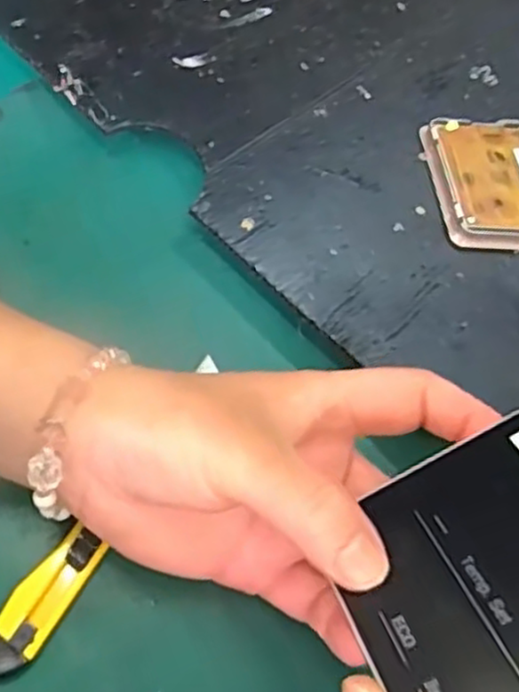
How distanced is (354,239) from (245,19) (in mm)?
163

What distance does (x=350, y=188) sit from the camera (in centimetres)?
36.3

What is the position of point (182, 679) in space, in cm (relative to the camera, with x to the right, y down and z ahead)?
(-2.9, 11.7, 27.8)

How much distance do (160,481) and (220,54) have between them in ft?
0.853

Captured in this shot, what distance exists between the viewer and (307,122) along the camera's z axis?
1.238 feet

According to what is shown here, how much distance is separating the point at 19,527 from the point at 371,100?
0.933 ft

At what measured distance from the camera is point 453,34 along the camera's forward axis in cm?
43.1

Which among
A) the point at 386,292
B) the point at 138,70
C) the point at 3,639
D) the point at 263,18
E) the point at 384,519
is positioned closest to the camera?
the point at 384,519

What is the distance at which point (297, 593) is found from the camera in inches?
10.57

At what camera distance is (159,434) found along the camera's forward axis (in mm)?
224

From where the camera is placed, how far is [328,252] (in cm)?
34.0

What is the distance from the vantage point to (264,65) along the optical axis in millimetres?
389

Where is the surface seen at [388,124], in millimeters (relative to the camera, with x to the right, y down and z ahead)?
(71, -122, 391)

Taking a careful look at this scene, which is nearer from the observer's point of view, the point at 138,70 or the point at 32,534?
the point at 32,534

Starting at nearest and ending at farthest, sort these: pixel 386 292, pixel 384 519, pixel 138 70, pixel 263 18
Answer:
pixel 384 519, pixel 386 292, pixel 138 70, pixel 263 18

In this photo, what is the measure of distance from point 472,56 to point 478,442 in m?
0.286

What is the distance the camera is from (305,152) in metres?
0.367

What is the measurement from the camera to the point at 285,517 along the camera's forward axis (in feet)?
0.687

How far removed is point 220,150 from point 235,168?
1.3 centimetres

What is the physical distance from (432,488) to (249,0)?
1.040 ft

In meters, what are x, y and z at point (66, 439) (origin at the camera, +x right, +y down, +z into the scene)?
(-0.065, 0.031, 0.239)

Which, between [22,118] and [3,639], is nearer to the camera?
[3,639]
